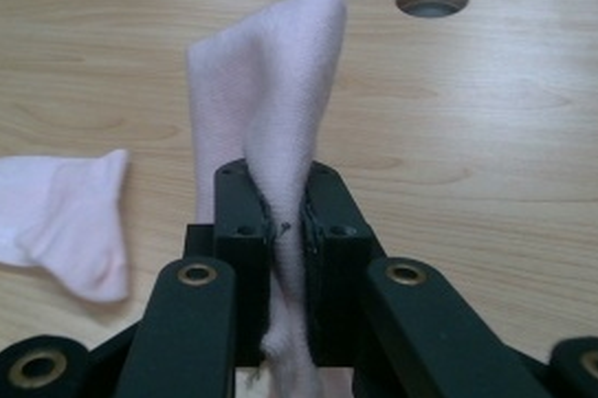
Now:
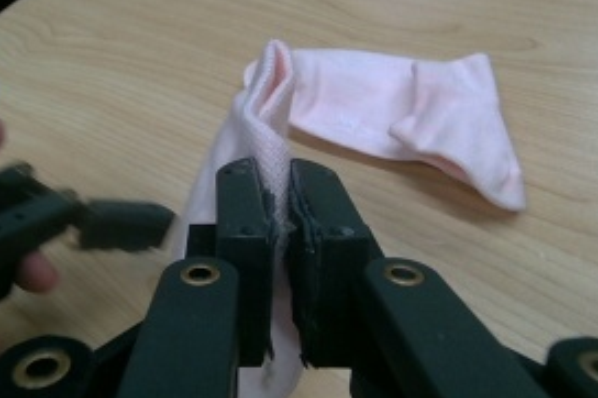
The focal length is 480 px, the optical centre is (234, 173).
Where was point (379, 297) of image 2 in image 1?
on the gripper
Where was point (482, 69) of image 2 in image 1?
[115, 164]
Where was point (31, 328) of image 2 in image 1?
out of view
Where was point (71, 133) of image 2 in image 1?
out of view
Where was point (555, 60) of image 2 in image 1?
[186, 145]
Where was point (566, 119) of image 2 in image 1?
[182, 201]
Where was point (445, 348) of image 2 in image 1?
on the gripper
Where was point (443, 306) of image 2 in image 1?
on the gripper
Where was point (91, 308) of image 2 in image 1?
out of view
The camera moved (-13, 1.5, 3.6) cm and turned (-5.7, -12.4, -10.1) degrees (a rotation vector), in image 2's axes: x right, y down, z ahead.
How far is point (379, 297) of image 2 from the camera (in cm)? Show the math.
In image 1: it moves with the camera, so can't triangulate
Depth ≈ 6.4 cm
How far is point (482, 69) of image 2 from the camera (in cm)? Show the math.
In image 1: (115, 164)
Lens distortion: small
Corrected for the turn = (115, 164) rotated by (5.7, 12.4, 10.1) degrees = (228, 106)
Shift in x = 228 - 482 = -254 px
Pixels from centre = 228 - 234 = -6 px
Depth = (focal length · move right - pixels from centre · move ahead) / shift = (480 · (-13) - (-6) · 3.6) / (-254) = (-6240 - (-21.6)) / (-254) = -6218.4 / (-254) = 24.5 cm
